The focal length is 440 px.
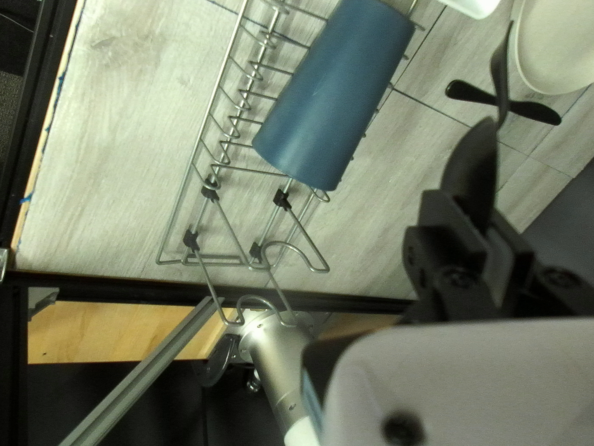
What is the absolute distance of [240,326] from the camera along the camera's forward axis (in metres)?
0.635

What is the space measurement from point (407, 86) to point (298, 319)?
355mm

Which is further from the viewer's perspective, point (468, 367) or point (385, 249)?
point (385, 249)

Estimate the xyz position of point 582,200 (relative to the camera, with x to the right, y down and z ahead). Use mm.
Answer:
(506, -40, 822)

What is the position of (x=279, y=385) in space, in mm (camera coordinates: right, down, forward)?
(-24, 219, 604)

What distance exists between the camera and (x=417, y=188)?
0.614m

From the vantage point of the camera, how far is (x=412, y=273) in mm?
155

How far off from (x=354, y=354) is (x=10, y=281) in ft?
1.467

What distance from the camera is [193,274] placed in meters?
0.544

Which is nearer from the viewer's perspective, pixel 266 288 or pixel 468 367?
pixel 468 367

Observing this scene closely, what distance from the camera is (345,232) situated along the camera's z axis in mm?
613

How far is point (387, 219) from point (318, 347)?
539 mm

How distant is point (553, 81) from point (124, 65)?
1.677ft

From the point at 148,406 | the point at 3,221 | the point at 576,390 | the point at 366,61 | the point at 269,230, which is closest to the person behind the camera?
the point at 576,390

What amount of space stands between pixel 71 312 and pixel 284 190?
282mm

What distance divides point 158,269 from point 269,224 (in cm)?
14.0

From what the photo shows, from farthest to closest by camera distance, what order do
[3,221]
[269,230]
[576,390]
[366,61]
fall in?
[269,230] > [3,221] > [366,61] > [576,390]

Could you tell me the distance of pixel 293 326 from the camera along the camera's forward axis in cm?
64.2

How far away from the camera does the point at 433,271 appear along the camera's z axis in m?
0.131

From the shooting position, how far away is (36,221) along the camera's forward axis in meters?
0.408

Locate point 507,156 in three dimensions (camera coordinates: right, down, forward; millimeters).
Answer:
(298, -95, 653)

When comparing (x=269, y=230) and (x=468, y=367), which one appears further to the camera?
(x=269, y=230)

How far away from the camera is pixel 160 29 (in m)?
0.349
